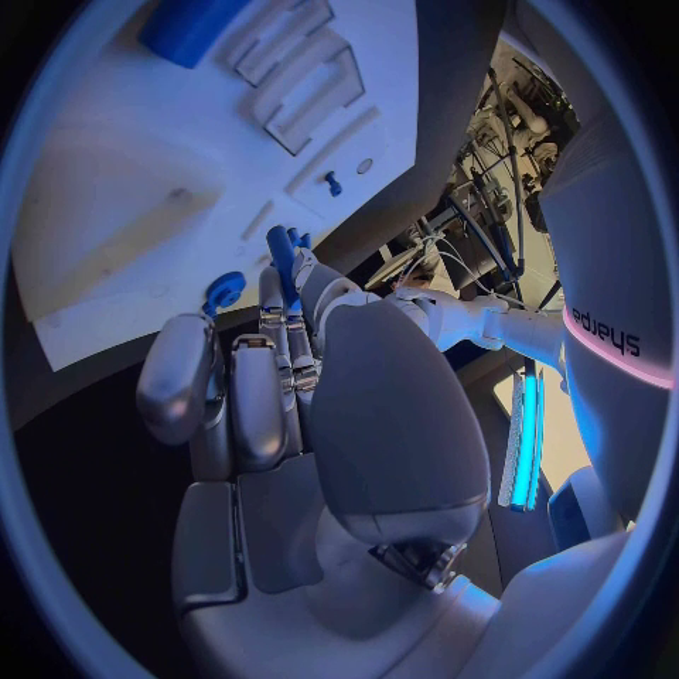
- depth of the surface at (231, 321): 409 millimetres
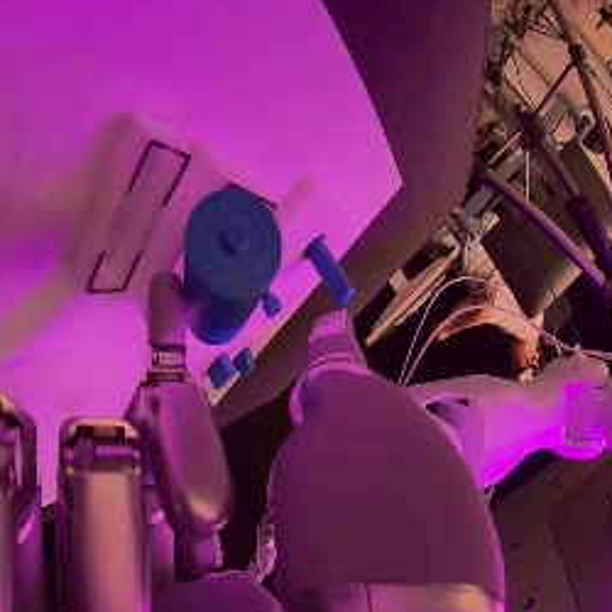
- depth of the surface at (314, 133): 171 millimetres
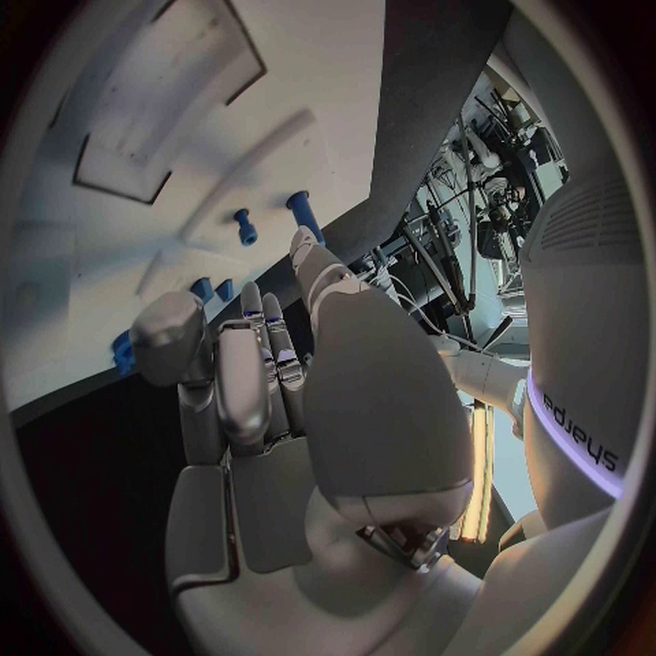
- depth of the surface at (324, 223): 237 millimetres
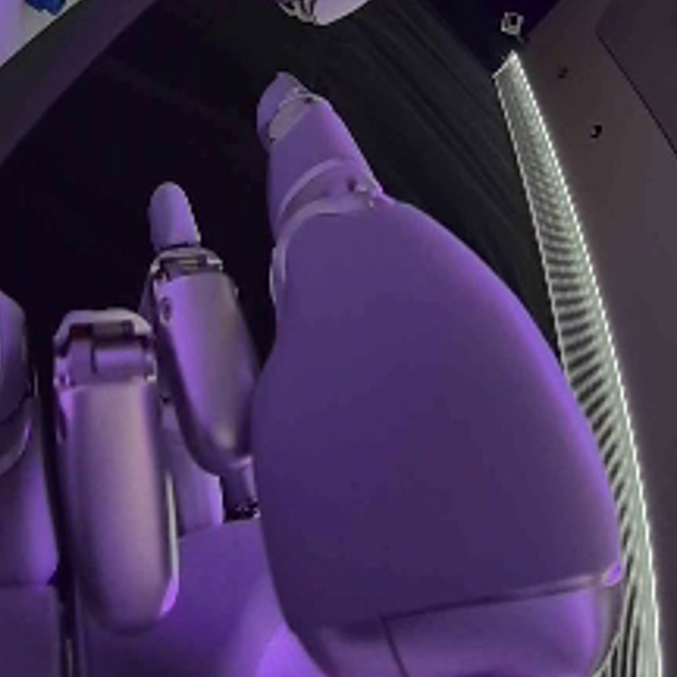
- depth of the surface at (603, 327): 1800 millimetres
